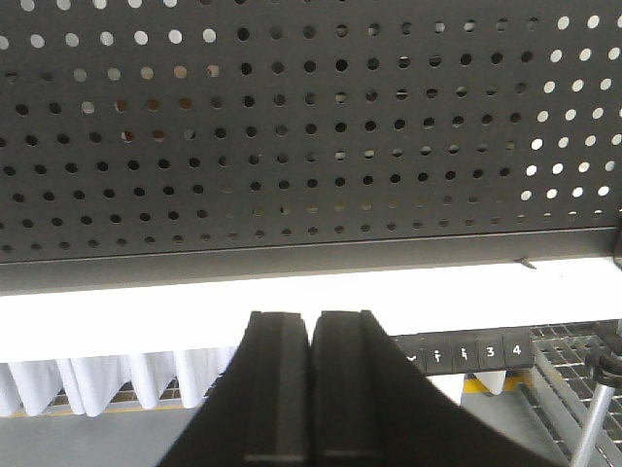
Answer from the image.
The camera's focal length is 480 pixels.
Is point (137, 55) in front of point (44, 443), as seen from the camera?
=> Yes.
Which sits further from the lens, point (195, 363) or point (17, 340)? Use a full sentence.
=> Depth comparison of point (17, 340) and point (195, 363): the farther is point (195, 363).
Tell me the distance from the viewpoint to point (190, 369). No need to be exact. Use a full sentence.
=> From the lens, point (190, 369) is about 118 centimetres away.
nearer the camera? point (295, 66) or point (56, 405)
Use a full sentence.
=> Of point (295, 66) and point (56, 405), nearest the camera position is point (295, 66).
